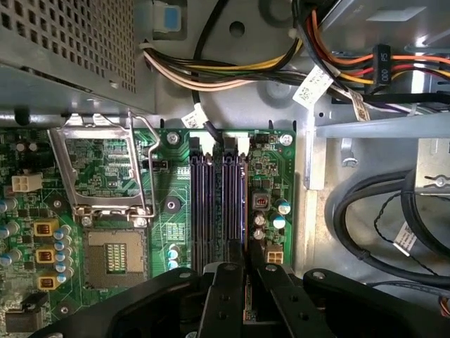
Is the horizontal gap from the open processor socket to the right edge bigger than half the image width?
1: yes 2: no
1
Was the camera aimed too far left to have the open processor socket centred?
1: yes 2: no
2
